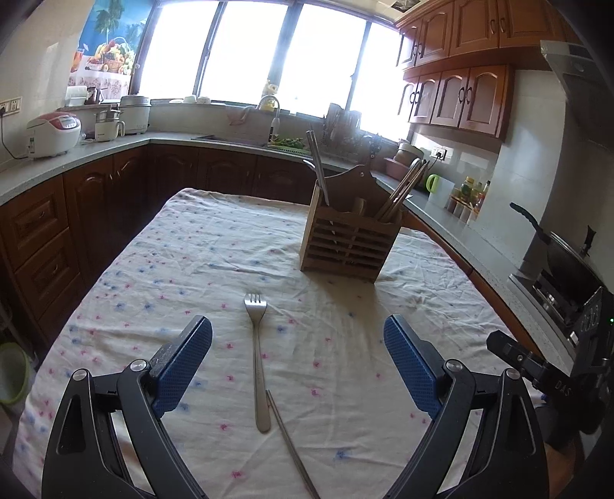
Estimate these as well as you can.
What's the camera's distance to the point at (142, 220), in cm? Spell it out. one hundred thirty-four centimetres
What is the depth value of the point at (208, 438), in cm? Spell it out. fourteen centimetres
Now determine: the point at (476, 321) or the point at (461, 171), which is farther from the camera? the point at (461, 171)
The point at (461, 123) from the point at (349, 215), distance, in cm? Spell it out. one hundred fourteen centimetres
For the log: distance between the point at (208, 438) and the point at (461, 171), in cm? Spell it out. one hundred seventy-three centimetres
